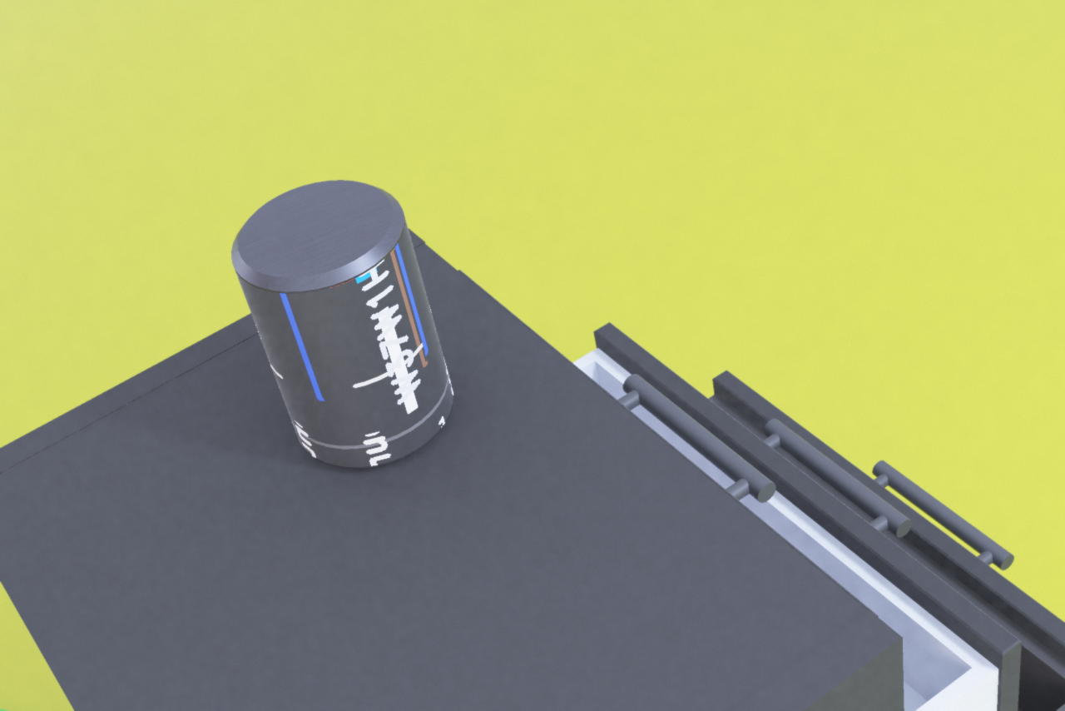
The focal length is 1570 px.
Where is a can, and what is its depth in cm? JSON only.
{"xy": [345, 322], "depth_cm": 63.8}
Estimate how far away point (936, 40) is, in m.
1.728
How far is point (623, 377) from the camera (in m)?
0.893
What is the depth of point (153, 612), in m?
0.654
